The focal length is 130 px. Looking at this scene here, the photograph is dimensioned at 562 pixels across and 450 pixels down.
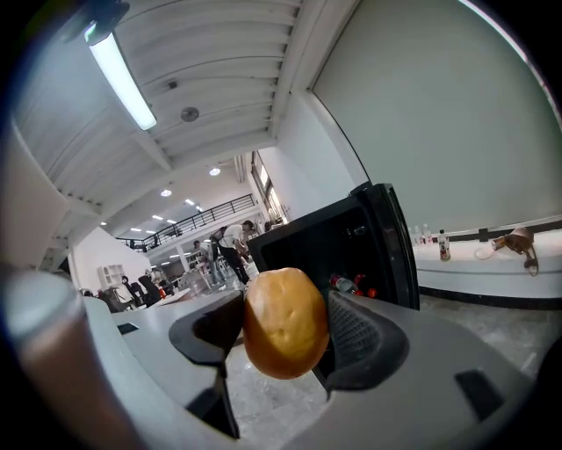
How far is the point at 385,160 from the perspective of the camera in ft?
3.359

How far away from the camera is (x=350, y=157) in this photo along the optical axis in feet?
4.217

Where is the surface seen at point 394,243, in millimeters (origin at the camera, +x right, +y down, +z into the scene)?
(280, 45, 274)

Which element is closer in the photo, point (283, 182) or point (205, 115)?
point (205, 115)

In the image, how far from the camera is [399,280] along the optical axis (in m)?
0.281

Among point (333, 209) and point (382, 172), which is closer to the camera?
point (333, 209)

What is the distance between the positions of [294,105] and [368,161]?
1287 millimetres

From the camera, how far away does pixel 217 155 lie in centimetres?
208.1

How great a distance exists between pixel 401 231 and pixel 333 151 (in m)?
1.381

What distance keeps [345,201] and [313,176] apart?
1.670 metres

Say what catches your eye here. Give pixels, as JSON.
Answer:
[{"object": "food", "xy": [285, 322]}, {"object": "white ledge", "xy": [493, 267]}, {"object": "fridge", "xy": [334, 247]}]

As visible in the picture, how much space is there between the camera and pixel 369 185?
29.0cm

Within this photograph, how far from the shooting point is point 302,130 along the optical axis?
5.294ft

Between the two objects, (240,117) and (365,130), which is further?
(240,117)

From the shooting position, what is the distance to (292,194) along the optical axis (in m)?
2.807

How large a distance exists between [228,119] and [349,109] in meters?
1.792

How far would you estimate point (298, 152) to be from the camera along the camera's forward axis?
1.957 meters

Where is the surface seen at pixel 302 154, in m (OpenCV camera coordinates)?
(0.297, -1.093, 1.868)
